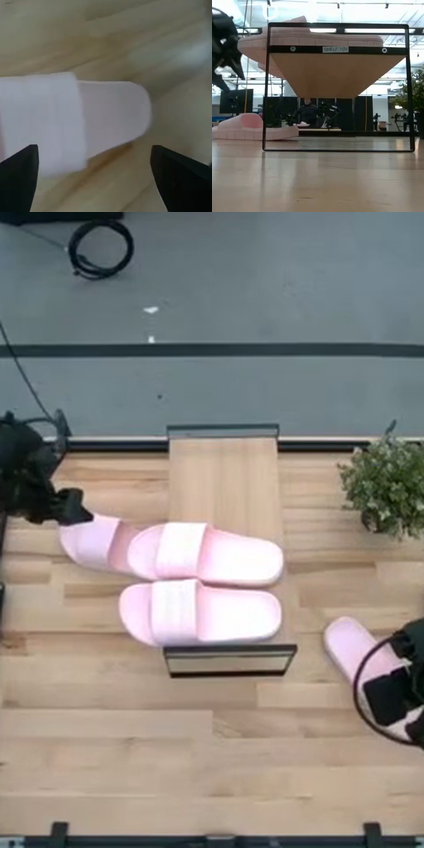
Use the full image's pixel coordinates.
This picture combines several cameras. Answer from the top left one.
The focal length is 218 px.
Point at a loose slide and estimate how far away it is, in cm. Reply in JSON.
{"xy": [38, 128], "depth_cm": 18.1}
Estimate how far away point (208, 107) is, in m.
0.427
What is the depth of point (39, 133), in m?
0.182
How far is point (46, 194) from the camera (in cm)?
24.6
